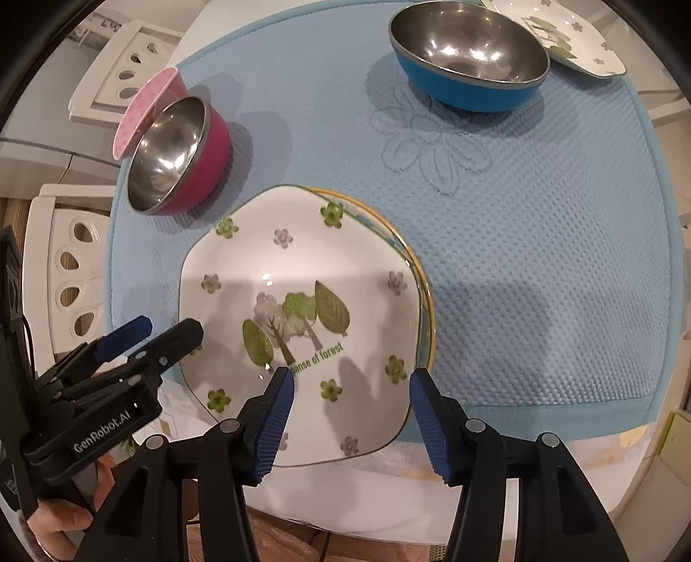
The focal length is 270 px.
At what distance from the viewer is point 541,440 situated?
59 millimetres

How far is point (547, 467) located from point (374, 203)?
0.553 ft

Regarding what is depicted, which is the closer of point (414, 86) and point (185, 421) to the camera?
point (414, 86)

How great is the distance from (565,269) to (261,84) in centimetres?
30.6

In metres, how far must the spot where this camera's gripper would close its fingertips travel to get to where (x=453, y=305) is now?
0.08

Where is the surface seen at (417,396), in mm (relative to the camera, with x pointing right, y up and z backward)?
(29, -38, -103)

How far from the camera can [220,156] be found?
176mm

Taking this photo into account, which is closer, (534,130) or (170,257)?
(534,130)

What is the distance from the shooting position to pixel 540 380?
0.453ft

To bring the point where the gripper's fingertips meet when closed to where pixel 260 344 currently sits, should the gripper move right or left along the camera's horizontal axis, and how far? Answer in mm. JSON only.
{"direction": "left", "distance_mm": 64}

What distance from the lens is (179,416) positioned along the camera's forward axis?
0.25 m

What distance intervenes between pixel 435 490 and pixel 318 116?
31.3 cm

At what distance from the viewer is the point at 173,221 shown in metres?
0.23

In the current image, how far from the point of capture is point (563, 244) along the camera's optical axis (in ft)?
0.43

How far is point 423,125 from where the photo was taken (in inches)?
6.00

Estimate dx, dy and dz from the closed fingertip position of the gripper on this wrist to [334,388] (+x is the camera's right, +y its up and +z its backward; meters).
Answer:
(-0.010, -0.018, -0.041)

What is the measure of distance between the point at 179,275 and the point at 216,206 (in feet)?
0.26

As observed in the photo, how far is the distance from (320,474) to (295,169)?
0.823 ft

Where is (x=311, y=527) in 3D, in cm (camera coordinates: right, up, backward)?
(-3.9, -24.6, -21.8)

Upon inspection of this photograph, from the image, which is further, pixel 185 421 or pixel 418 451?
pixel 185 421

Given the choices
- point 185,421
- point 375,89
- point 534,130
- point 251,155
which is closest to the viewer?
point 534,130

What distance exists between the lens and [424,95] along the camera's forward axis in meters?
0.15

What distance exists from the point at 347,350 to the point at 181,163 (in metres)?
0.24

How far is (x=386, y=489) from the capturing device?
181mm

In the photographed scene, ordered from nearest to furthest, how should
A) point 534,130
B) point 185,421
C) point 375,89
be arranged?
1. point 534,130
2. point 375,89
3. point 185,421

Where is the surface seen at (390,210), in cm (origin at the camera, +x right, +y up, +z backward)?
(2.8, 6.2, -16.5)

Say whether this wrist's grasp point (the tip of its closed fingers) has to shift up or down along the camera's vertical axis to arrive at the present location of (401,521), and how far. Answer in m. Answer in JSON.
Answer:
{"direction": "down", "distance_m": 0.159}
